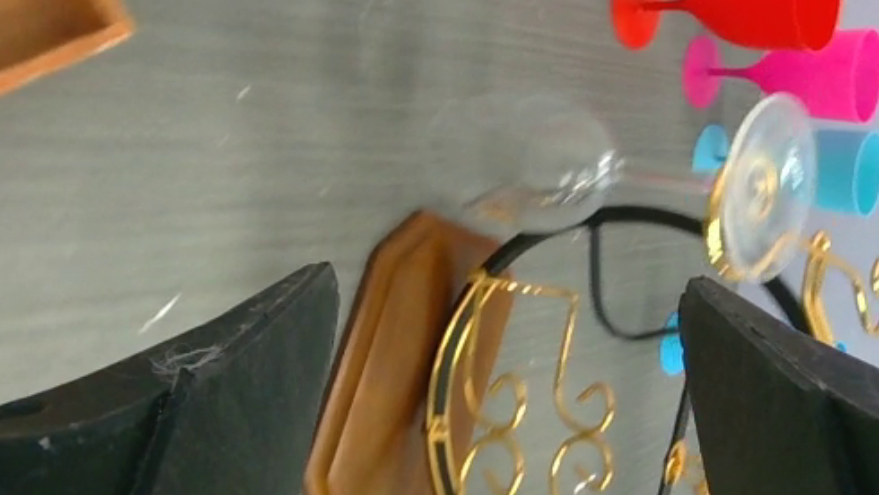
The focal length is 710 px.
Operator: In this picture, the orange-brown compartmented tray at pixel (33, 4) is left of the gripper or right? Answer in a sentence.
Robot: Relative to the gripper, the orange-brown compartmented tray at pixel (33, 4) is on the left.
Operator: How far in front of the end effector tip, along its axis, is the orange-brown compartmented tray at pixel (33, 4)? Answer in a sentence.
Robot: In the pointing direction, the distance still to close between the jaws and the orange-brown compartmented tray at pixel (33, 4) is 6.8 in.
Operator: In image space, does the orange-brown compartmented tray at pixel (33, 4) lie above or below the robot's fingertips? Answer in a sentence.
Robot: In the image, the orange-brown compartmented tray at pixel (33, 4) is above the robot's fingertips.
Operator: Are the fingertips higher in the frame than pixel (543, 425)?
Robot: Yes.
